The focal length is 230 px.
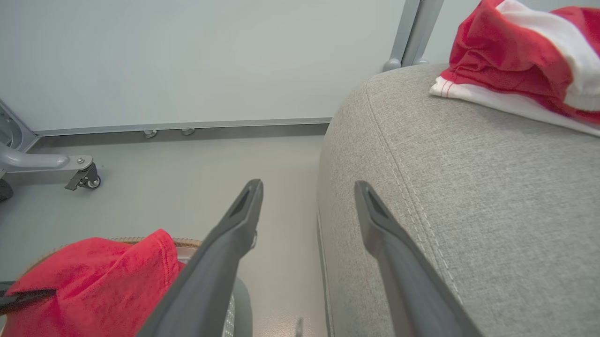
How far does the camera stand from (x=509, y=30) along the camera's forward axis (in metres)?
0.15

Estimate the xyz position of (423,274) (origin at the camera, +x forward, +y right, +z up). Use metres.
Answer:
(0.063, 0.034, -0.029)

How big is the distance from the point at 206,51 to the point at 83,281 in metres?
0.45

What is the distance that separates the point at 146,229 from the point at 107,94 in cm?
33.8

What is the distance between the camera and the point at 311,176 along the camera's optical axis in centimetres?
59.5

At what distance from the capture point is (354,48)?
1.653 feet

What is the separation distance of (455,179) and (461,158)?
2.0cm

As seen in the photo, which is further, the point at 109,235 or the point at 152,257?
the point at 109,235

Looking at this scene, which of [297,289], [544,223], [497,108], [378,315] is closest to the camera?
[544,223]

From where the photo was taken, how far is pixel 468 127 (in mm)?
184

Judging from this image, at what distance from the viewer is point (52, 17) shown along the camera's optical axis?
40.7 cm

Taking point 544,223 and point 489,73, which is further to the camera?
point 489,73

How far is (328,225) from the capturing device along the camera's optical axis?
0.28m

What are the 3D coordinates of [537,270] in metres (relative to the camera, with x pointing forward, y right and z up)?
(0.114, 0.125, -0.054)

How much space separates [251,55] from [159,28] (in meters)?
0.19

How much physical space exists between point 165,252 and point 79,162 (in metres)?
0.46

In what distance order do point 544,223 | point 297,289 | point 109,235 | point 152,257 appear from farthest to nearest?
1. point 109,235
2. point 297,289
3. point 152,257
4. point 544,223

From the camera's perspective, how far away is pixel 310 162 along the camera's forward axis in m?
0.63

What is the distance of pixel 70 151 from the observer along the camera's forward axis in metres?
0.65

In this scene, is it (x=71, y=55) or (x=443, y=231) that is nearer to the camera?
(x=443, y=231)

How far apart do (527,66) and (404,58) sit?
422 millimetres

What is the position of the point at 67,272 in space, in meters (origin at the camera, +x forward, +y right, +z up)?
(0.216, -0.230, -0.104)

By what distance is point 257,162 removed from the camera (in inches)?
24.71
